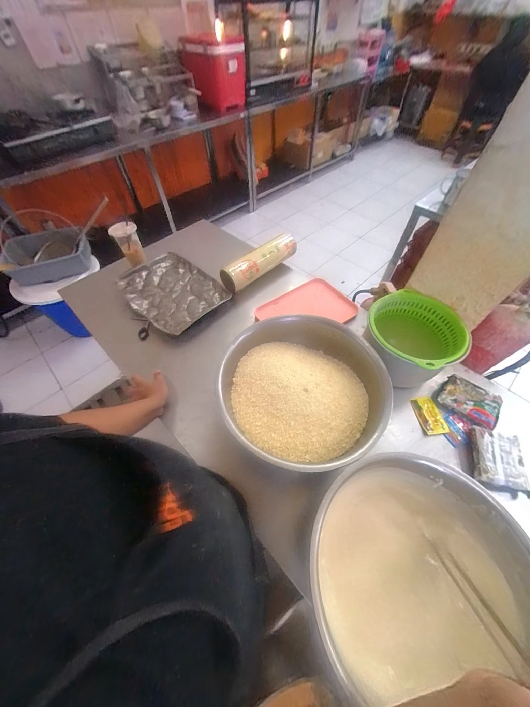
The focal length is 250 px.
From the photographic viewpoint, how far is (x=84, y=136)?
192.2 cm

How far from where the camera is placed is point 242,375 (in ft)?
2.089

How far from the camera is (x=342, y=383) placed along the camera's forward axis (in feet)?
2.024

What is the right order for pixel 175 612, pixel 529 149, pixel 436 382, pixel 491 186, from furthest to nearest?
pixel 436 382 > pixel 491 186 > pixel 529 149 > pixel 175 612

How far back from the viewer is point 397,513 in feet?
1.658

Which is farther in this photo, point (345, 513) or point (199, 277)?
point (199, 277)

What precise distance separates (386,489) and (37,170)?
2.665 m

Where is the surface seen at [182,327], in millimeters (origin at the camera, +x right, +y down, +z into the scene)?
(-267, -84, 812)

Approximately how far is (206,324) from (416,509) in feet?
2.379

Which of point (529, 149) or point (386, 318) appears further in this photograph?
point (386, 318)

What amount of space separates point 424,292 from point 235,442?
2.090ft

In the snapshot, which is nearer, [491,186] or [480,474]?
[491,186]

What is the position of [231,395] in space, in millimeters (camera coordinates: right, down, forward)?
(-83, 106, 622)

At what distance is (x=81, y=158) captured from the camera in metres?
1.769

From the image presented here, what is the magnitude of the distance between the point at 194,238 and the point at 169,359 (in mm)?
775

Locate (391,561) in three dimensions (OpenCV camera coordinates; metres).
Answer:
(0.236, 0.387, 0.464)

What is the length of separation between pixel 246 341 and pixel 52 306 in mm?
2077

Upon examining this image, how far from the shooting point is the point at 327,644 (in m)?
0.321

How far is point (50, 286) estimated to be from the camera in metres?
1.665

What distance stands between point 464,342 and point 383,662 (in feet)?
2.026

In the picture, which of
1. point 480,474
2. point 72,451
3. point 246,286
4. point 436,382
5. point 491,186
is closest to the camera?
point 72,451

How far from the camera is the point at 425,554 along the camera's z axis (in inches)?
18.05

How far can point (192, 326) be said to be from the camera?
815 mm
